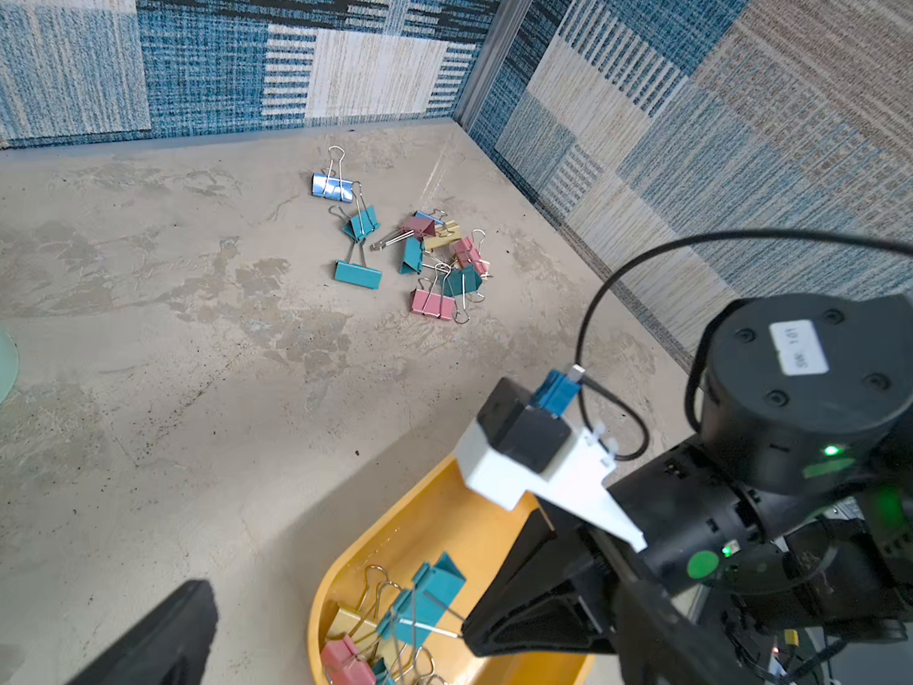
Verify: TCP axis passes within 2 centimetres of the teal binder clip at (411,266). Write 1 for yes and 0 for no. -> 0
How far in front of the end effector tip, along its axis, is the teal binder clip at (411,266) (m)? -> 0.430
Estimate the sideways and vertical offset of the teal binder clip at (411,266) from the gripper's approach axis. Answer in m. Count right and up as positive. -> (-0.010, -0.041)
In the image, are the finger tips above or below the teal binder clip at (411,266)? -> below
